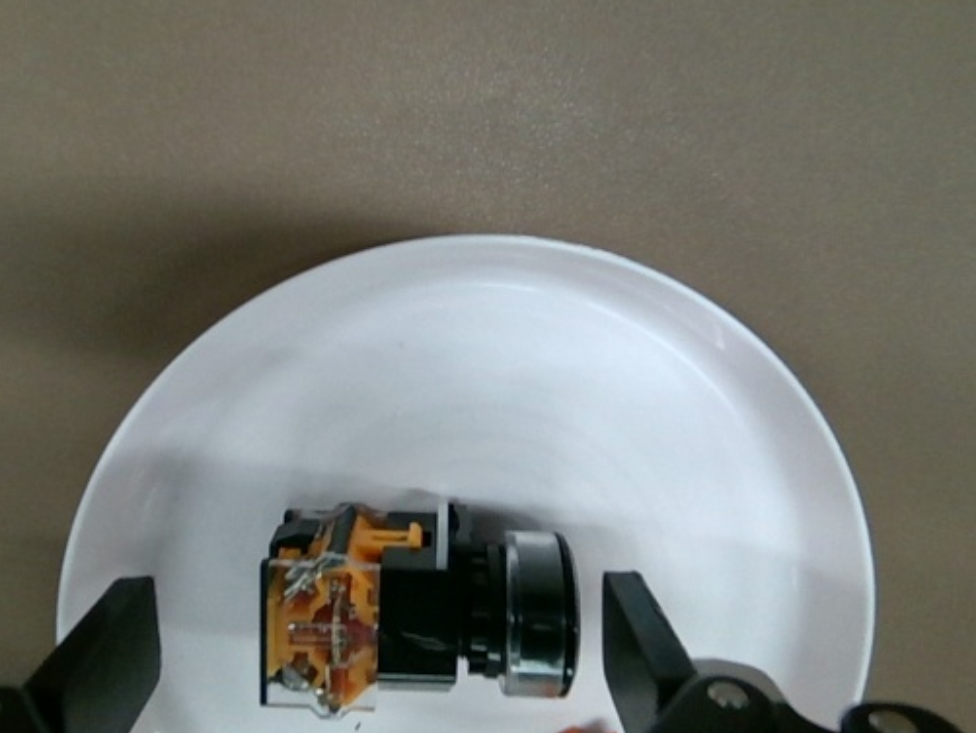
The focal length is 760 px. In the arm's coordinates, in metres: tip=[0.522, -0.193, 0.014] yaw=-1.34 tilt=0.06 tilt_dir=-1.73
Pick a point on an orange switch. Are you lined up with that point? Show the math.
Orange switch: at (415, 609)
Going straight down, the gripper lands at: (379, 587)
Offset right in the picture ≈ 0.008 m
Offset up in the picture ≈ -0.002 m
Picture right, in the arm's axes = (cos(yaw), sin(yaw)) = (cos(-1.34), sin(-1.34)) = (0.229, -0.973)
Picture up, in the arm's axes = (-sin(yaw), cos(yaw)) = (0.973, 0.229)
Move = offset right × picture right + offset up × picture up = 0.008 × (0.229, -0.973) + (-0.002) × (0.973, 0.229) = (0.000, -0.008) m
New position = tip + move = (0.522, -0.193) + (0.000, -0.008) = (0.522, -0.201) m
Length of the move = √(0.000² + (-0.008)²) = 0.008 m
Lined up (within 0.02 m)? 0.008 < 0.02, so yes
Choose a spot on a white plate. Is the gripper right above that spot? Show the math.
White plate: at (620, 388)
Going straight down, the gripper lands at: (379, 587)
Offset right in the picture ≈ 0.056 m
Offset up in the picture ≈ 0.039 m
Picture right, in the arm's axes = (cos(yaw), sin(yaw)) = (cos(-1.34), sin(-1.34)) = (0.229, -0.973)
Picture up, in the arm's axes = (-sin(yaw), cos(yaw)) = (0.973, 0.229)
Move = offset right × picture right + offset up × picture up = 0.056 × (0.229, -0.973) + 0.039 × (0.973, 0.229) = (0.051, -0.046) m
New position = tip + move = (0.522, -0.193) + (0.051, -0.046) = (0.573, -0.239) m
Length of the move = √(0.051² + (-0.046)²) = 0.069 m
Lined up (within 0.02 m)? 0.069 ≥ 0.02, so no
